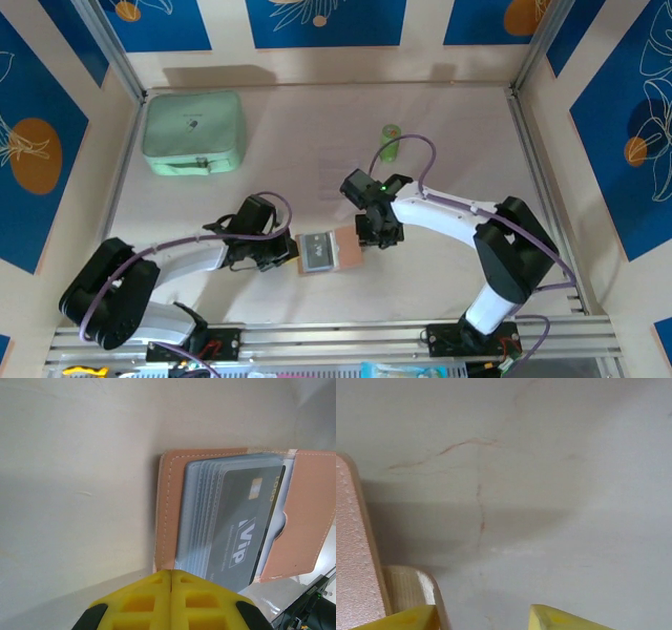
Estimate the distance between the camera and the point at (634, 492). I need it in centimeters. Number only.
11.6
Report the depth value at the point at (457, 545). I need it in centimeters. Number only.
12.0
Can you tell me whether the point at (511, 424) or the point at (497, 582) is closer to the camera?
point at (511, 424)
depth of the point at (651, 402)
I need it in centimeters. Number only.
10.5
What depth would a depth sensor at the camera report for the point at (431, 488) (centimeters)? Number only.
11.2
